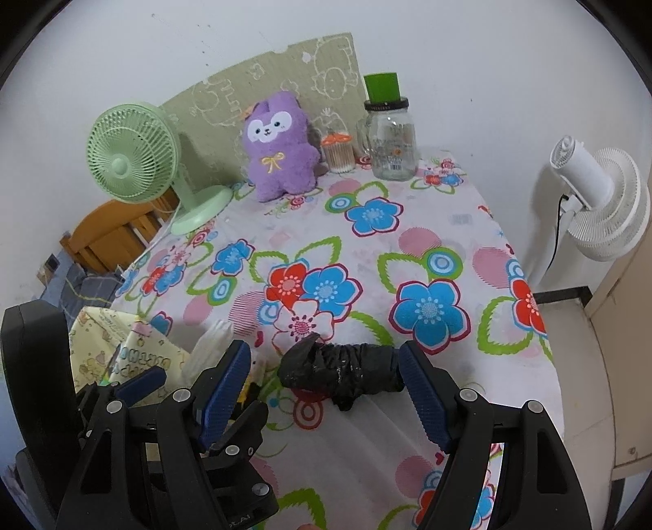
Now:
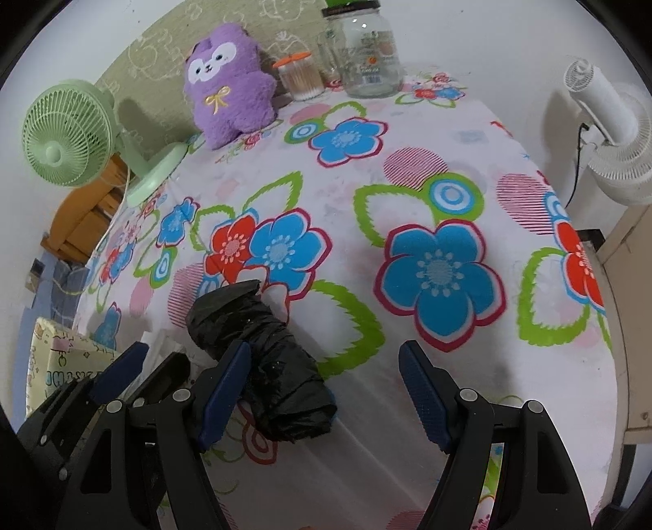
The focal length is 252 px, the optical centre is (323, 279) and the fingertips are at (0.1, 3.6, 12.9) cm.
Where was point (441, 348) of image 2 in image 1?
[428, 353]
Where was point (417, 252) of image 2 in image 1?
[416, 298]
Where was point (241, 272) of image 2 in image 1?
[297, 302]
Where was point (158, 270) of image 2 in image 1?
[216, 292]
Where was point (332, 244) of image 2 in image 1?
[362, 289]
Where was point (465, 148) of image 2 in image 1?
[455, 228]
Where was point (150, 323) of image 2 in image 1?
[208, 331]
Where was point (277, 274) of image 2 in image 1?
[325, 305]
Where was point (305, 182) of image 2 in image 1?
[343, 245]
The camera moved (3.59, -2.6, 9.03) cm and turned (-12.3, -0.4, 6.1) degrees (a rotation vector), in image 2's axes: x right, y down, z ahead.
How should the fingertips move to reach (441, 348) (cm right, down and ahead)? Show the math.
Match in image 1: (428, 353)
Lens distortion: large, but it mostly cancels out here
Without the rotation = (428, 353) rotated by (12.3, 0.4, -6.1) degrees = (431, 286)
Shift in y = 286 - 348 = -62 px
Pixels from centre = 286 - 279 = 7 px
Depth = (focal length * move down - pixels from centre * move ahead) / shift = (252 * (-2.6) - 7 * 9.03) / (-62) = (-655.2 - 63.21) / (-62) = -718.41 / (-62) = 11.6 cm
Right of the camera ~ 6.0 cm
Down from the camera ~ 3.6 cm
Offset = (right, down, depth) - fingertips = (6.0, 3.6, 11.6) - (0.1, 3.6, 12.9) = (5.9, 0.0, -1.3) cm
Between the fingers? no
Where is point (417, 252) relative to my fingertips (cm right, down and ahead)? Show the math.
Match in image 1: (416, 298)
Lens distortion: too large to triangulate
Depth ~ 14.9 cm
Right of the camera ~ 5.8 cm
Down from the camera ~ -1.6 cm
Offset = (right, down, depth) - fingertips = (5.8, -1.6, 14.9) - (0.1, 3.6, 12.9) = (5.7, -5.2, 2.0) cm
Between the fingers? no
